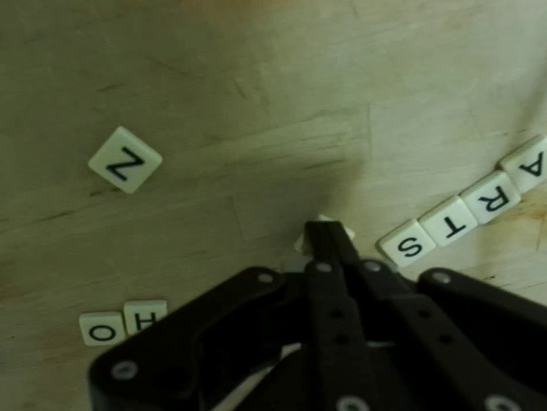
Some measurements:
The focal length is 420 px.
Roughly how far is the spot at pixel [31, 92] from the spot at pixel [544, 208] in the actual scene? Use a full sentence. distance from the spot at pixel [31, 92] to the spot at pixel [544, 208] is roughly 20.5 cm
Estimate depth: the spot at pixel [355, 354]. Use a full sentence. Seen from the camera, the spot at pixel [355, 354] lies at a depth of 8.4 cm.
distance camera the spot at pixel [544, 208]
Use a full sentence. From the lens, the spot at pixel [544, 208] is about 18.8 cm away.
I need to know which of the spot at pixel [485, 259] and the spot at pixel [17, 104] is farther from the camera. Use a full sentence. Of the pair the spot at pixel [485, 259] and the spot at pixel [17, 104], the one farther out is the spot at pixel [485, 259].
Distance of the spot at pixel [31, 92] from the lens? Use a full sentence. From where the picture was taken, the spot at pixel [31, 92] is about 12.8 cm away.
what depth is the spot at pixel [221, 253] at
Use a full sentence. The z-distance from the camera to the spot at pixel [221, 253] is 17.5 cm.
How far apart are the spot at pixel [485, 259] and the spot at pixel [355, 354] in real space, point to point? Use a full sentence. The spot at pixel [485, 259] and the spot at pixel [355, 354] are 14.2 cm apart.
